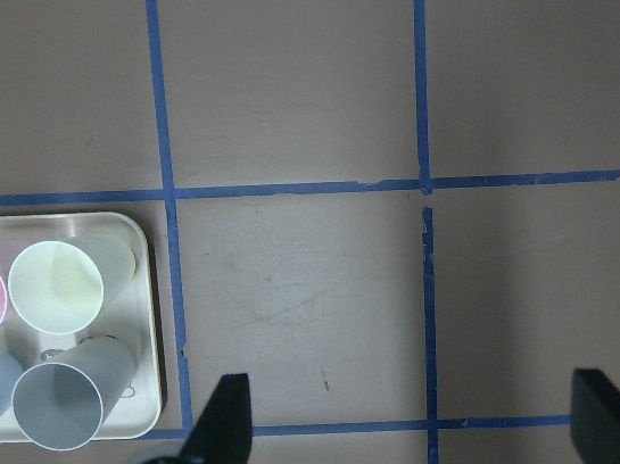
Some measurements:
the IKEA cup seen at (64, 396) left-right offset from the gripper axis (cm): left: 27.7
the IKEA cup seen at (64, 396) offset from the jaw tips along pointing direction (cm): 28.4
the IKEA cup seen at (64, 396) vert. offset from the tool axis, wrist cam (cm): down: 15.1
